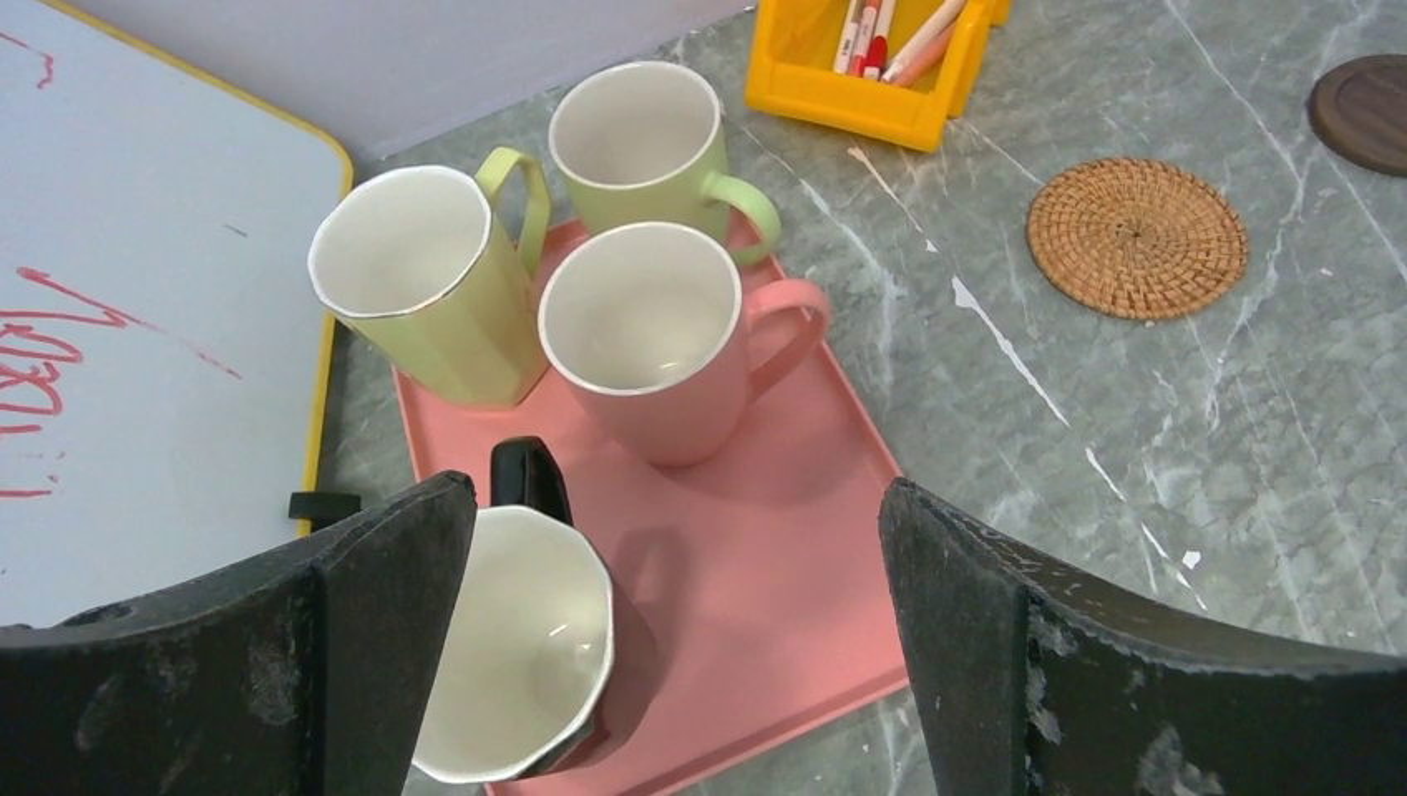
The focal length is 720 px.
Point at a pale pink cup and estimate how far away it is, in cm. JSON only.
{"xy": [647, 314], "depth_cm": 33.8}
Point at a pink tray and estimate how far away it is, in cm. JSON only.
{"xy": [735, 539], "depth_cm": 34.0}
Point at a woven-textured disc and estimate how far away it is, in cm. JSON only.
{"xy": [1135, 232], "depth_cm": 38.1}
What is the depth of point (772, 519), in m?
0.34
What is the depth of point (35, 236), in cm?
31.9
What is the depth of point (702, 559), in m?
0.34
